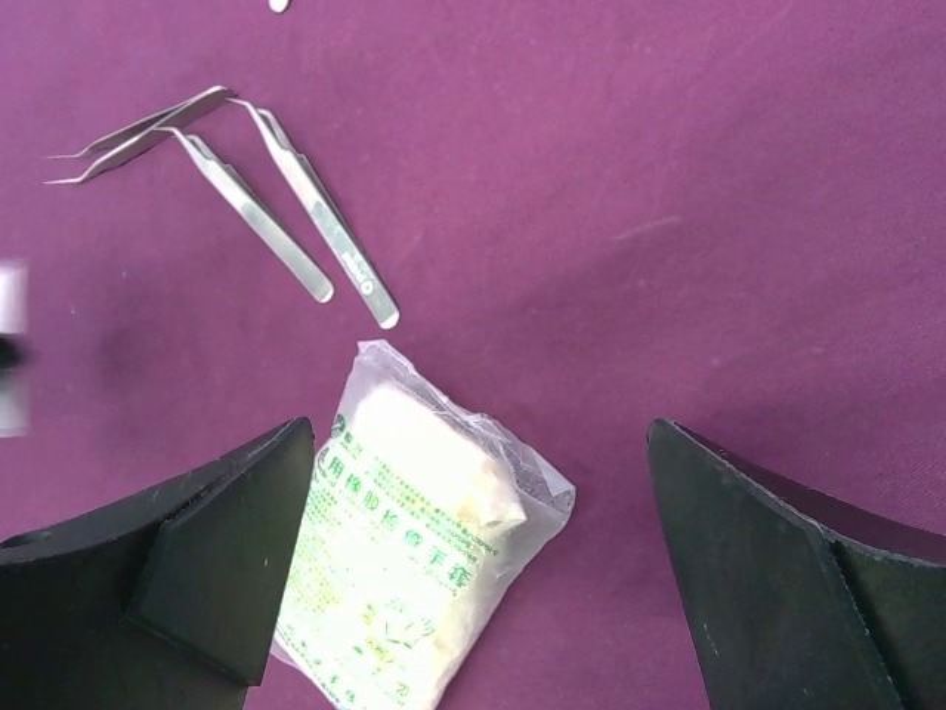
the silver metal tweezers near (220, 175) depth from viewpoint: 24 centimetres
